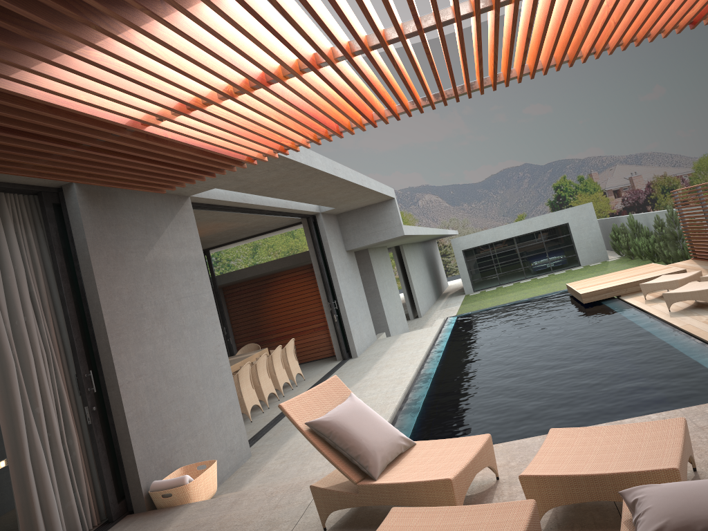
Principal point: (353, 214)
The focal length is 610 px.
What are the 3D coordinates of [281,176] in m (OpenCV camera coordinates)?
(-0.95, -0.49, 7.98)

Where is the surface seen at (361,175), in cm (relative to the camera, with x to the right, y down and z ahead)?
(13, -70, 1113)

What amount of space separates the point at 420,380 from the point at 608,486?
20.8ft

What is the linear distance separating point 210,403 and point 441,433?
2547 millimetres

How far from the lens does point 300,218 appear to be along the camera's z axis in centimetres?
1345

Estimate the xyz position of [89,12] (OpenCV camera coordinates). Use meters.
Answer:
(-1.06, -0.81, 2.45)

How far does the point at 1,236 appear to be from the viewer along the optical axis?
5051 millimetres

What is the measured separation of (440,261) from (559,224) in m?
11.0

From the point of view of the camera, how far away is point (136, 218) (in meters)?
6.37

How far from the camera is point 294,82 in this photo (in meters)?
3.99

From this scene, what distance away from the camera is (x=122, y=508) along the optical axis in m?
5.29

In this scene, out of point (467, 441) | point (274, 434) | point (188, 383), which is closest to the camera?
point (467, 441)

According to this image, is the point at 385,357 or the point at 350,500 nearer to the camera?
the point at 350,500

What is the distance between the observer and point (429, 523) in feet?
9.77

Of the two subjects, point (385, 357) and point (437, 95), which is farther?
point (385, 357)

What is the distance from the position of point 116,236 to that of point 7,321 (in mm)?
1323

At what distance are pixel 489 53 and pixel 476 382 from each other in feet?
16.2

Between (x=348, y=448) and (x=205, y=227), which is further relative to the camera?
(x=205, y=227)

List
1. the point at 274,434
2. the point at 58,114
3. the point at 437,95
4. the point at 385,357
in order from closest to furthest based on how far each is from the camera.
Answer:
the point at 58,114 < the point at 437,95 < the point at 274,434 < the point at 385,357

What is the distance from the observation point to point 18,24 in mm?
2360

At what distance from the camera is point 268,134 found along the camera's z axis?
16.5ft

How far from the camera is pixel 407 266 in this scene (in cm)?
2435

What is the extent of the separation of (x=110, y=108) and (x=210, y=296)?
4.35 m
